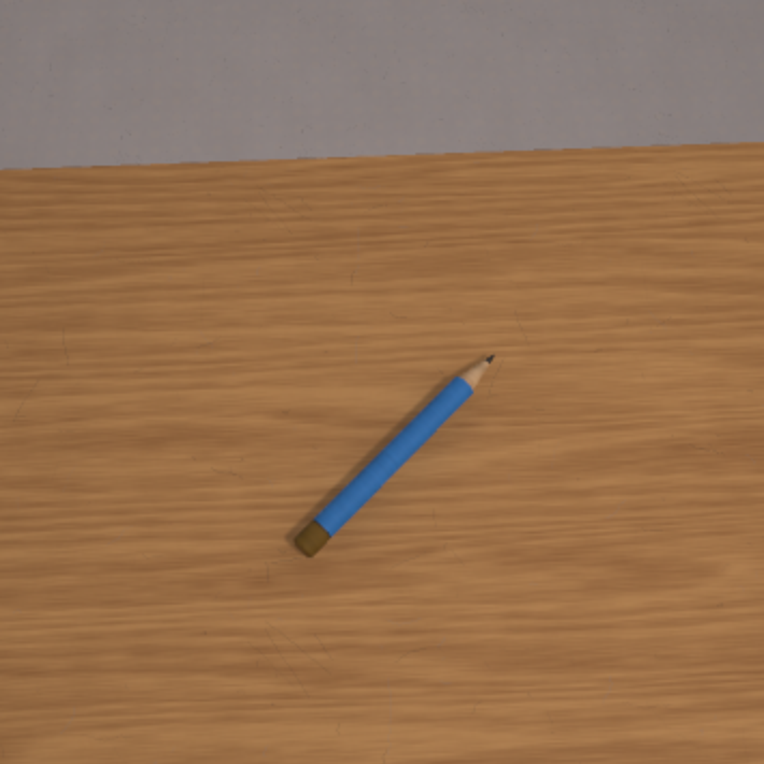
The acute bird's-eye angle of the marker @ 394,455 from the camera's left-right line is 47°.
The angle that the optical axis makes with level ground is 67°.
